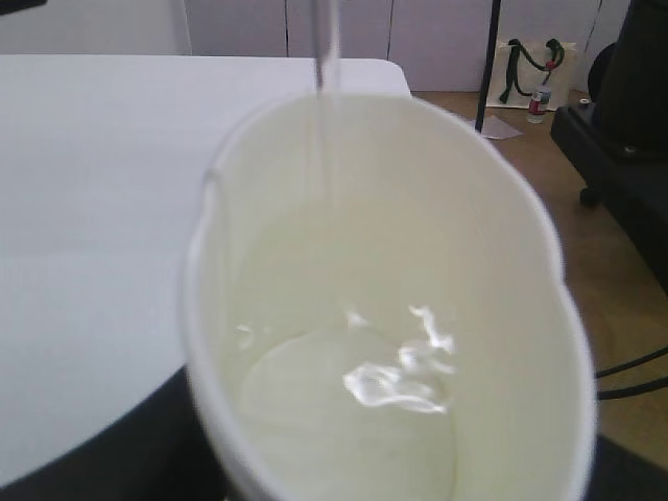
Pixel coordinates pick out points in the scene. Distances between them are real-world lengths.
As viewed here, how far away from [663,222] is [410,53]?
1.90m

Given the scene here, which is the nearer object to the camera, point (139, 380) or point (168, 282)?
point (139, 380)

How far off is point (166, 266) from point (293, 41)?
1.84m

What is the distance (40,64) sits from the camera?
49.9 centimetres

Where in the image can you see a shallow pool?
[360,416]

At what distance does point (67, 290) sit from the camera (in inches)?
10.58

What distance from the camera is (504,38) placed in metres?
2.00

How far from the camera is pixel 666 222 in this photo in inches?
10.72

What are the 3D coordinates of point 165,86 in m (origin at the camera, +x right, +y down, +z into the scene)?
(-0.154, -0.134, 0.470)

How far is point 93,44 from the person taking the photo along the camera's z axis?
120.4cm

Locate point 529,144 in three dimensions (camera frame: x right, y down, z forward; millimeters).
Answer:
(703, -320, 1856)

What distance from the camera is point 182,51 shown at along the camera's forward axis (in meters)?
1.84

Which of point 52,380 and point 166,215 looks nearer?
point 52,380

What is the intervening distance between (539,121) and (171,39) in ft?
4.51

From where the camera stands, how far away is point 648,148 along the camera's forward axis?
318mm

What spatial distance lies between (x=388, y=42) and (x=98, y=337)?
1947mm

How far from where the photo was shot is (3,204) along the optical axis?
32.5 cm

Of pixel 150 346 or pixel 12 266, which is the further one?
pixel 12 266
